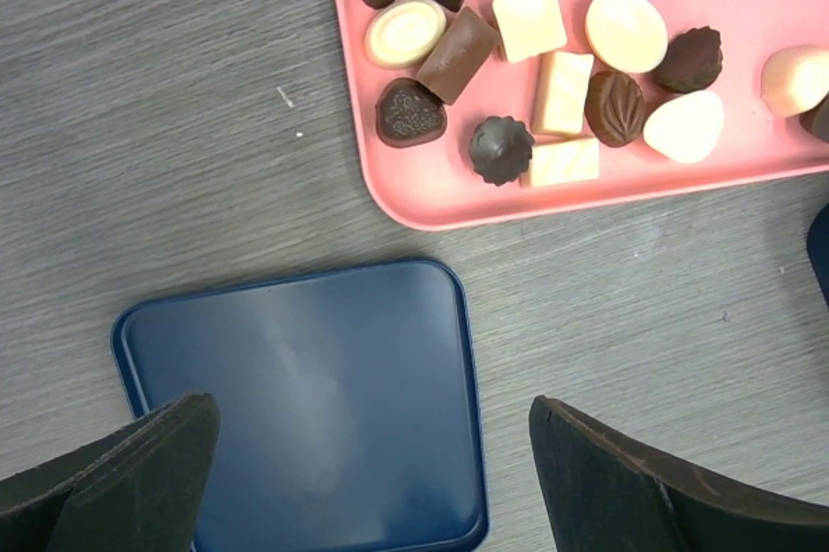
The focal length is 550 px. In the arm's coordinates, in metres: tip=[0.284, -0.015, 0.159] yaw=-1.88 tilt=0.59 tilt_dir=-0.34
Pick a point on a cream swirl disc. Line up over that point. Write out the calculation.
Cream swirl disc: pixel (406, 31)
Spot straight below the gripper: (368, 294)
Offset right in the image ~ 0.017 m
Offset up in the image ~ 0.121 m
Image right, in the arm's axes = (cos(yaw), sin(yaw)) = (cos(-1.88), sin(-1.88)) = (-0.304, -0.953)
Image up, in the arm's axes = (-sin(yaw), cos(yaw)) = (0.953, -0.304)
Move = offset right * image right + offset up * image up = 0.017 * (-0.304, -0.953) + 0.121 * (0.953, -0.304) = (0.110, -0.053) m
New position = tip + move = (0.284, -0.015) + (0.110, -0.053) = (0.394, -0.068) m
Length of the move = sqrt(0.110**2 + (-0.053)**2) = 0.122 m
Lined up to begin with (within 0.02 m)? 0.122 >= 0.02, so no
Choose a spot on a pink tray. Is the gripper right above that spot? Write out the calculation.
Pink tray: pixel (428, 187)
Spot straight below the gripper: (368, 294)
Offset right in the image ~ 0.030 m
Offset up in the image ~ 0.055 m
Image right, in the arm's axes = (cos(yaw), sin(yaw)) = (cos(-1.88), sin(-1.88)) = (-0.304, -0.953)
Image up, in the arm's axes = (-sin(yaw), cos(yaw)) = (0.953, -0.304)
Move = offset right * image right + offset up * image up = 0.030 * (-0.304, -0.953) + 0.055 * (0.953, -0.304) = (0.043, -0.045) m
New position = tip + move = (0.284, -0.015) + (0.043, -0.045) = (0.327, -0.060) m
Length of the move = sqrt(0.043**2 + (-0.045)**2) = 0.062 m
Lined up (within 0.02 m)? 0.062 >= 0.02, so no
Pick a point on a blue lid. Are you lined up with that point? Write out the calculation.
Blue lid: pixel (337, 375)
Spot straight below the gripper: (368, 294)
Offset right in the image ~ -0.017 m
Offset up in the image ~ -0.046 m
Image right, in the arm's axes = (cos(yaw), sin(yaw)) = (cos(-1.88), sin(-1.88)) = (-0.304, -0.953)
Image up, in the arm's axes = (-sin(yaw), cos(yaw)) = (0.953, -0.304)
Move = offset right * image right + offset up * image up = -0.017 * (-0.304, -0.953) + (-0.046) * (0.953, -0.304) = (-0.039, 0.030) m
New position = tip + move = (0.284, -0.015) + (-0.039, 0.030) = (0.245, 0.015) m
Length of the move = sqrt((-0.039)**2 + 0.030**2) = 0.049 m
Lined up (within 0.02 m)? 0.049 >= 0.02, so no
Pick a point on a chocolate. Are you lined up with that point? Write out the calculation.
Chocolate: pixel (691, 66)
Spot straight below the gripper: (368, 294)
Offset right in the image ~ 0.143 m
Offset up in the image ~ 0.109 m
Image right, in the arm's axes = (cos(yaw), sin(yaw)) = (cos(-1.88), sin(-1.88)) = (-0.304, -0.953)
Image up, in the arm's axes = (-sin(yaw), cos(yaw)) = (0.953, -0.304)
Move = offset right * image right + offset up * image up = 0.143 * (-0.304, -0.953) + 0.109 * (0.953, -0.304) = (0.060, -0.169) m
New position = tip + move = (0.284, -0.015) + (0.060, -0.169) = (0.344, -0.184) m
Length of the move = sqrt(0.060**2 + (-0.169)**2) = 0.179 m
Lined up (within 0.02 m)? 0.179 >= 0.02, so no
